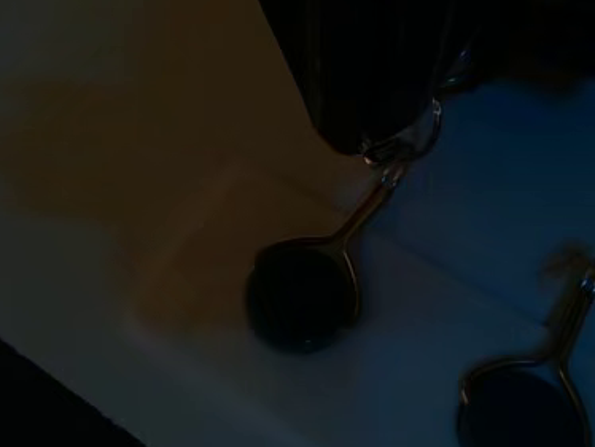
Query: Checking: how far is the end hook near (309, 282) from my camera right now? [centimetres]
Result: 11.1 cm.
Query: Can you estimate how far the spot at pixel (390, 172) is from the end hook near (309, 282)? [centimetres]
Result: 2.8 cm.
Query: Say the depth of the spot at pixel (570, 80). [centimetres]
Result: 12.9 cm.
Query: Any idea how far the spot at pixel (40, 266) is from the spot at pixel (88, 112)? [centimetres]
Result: 3.4 cm.
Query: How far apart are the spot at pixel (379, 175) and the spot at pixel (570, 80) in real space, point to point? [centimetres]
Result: 4.7 cm.
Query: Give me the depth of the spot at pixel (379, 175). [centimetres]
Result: 12.1 cm.
